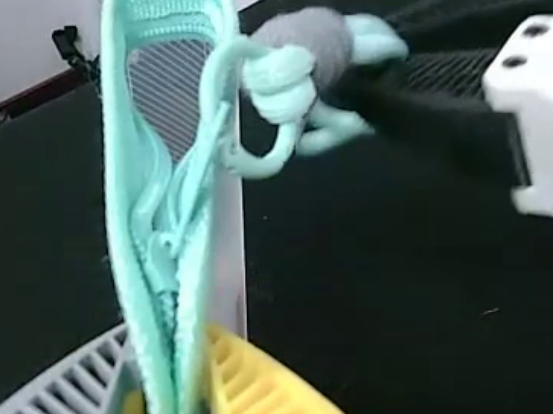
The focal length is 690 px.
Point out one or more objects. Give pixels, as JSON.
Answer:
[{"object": "zipper", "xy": [166, 264]}]

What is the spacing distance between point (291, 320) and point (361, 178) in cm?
12.4

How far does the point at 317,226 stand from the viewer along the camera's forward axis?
0.437m

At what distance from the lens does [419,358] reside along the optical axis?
34.6cm

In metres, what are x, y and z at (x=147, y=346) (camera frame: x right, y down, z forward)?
(-0.022, 0.024, 0.116)

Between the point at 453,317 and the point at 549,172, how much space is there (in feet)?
0.717

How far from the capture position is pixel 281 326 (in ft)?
1.246

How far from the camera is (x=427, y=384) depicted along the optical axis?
33.3cm

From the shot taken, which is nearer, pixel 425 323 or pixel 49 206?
pixel 425 323

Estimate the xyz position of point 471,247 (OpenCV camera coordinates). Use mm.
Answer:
(107, 23, 394)

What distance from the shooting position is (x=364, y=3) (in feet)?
2.195

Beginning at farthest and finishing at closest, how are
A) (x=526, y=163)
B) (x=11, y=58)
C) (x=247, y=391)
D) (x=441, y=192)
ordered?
(x=11, y=58) > (x=441, y=192) > (x=526, y=163) > (x=247, y=391)

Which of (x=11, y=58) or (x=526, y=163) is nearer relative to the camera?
(x=526, y=163)

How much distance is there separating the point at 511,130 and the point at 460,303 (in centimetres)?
22.4

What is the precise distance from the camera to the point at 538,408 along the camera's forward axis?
312mm

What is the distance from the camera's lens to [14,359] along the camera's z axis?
0.397m

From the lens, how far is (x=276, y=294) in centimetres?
40.0

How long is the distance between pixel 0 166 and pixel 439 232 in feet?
1.242
